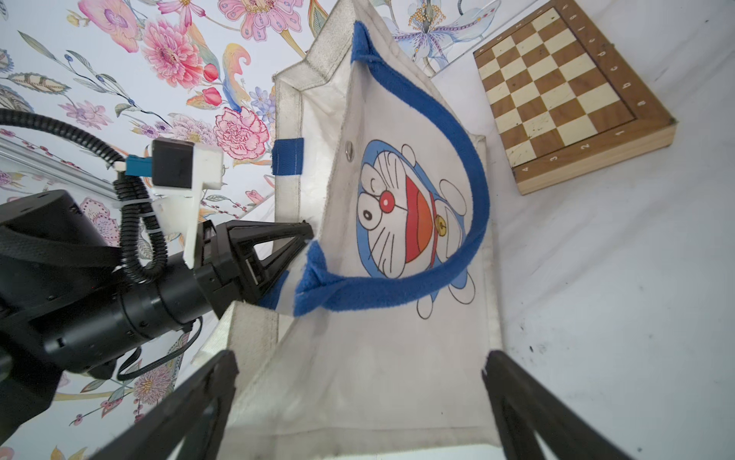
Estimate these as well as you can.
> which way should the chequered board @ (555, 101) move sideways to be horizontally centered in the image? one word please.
Left
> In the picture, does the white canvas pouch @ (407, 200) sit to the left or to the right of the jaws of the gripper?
Right
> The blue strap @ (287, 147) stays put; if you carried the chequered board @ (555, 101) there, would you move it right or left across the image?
Left
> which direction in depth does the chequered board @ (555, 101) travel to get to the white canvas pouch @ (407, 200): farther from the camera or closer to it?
Closer
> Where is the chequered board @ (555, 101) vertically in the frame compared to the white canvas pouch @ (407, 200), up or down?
Up
